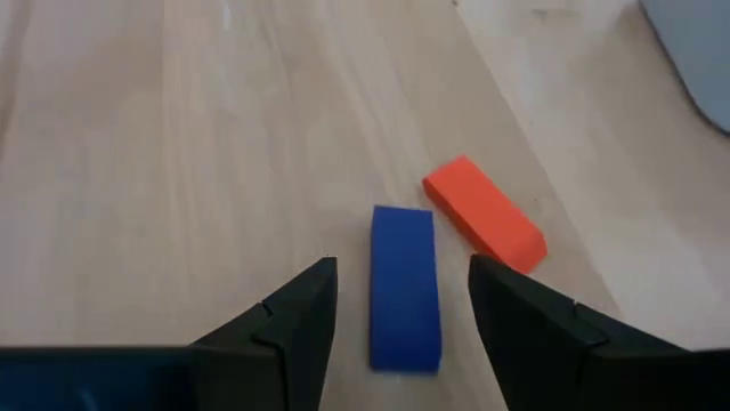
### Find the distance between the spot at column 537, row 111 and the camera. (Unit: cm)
16.5 cm

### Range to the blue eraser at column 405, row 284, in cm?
11.1 cm

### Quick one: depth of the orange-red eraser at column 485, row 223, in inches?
4.9 in

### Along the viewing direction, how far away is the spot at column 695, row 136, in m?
0.175 m

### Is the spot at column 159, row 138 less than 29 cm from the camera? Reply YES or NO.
YES

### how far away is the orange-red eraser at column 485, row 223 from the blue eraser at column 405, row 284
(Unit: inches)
1.4 in

